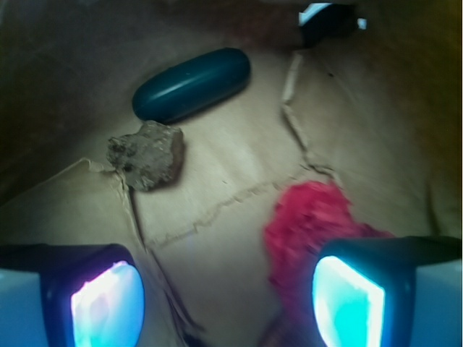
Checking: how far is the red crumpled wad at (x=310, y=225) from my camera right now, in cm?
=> ~9.8 cm
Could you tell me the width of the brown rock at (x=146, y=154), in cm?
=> ~3.5 cm
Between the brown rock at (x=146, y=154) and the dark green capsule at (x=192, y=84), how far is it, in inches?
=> ~1.9 in
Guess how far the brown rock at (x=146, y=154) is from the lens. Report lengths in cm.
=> ~11.3 cm
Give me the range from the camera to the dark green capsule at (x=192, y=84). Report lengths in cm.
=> ~12.9 cm
